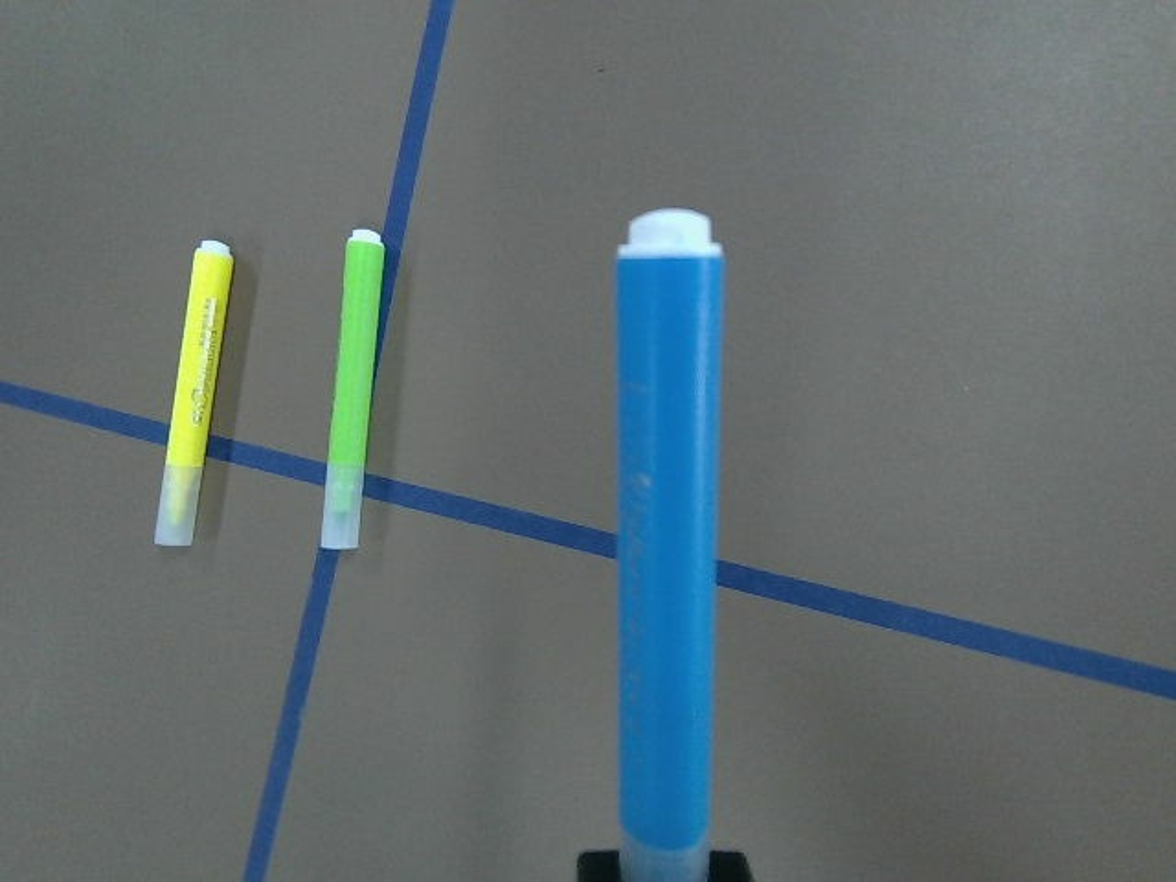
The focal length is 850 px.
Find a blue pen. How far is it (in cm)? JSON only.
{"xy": [671, 261], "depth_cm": 10.9}
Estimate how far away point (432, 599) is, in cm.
35.4
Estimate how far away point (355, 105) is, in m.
0.364
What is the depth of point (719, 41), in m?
0.334
